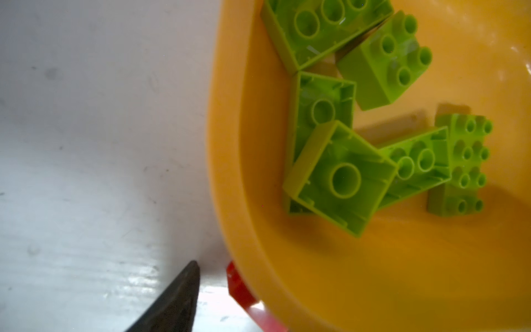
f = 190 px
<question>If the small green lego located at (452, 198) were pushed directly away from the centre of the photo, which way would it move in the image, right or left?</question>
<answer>right</answer>
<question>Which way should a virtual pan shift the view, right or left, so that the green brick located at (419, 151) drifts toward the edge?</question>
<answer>left</answer>
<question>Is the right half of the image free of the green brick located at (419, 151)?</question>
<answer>no</answer>
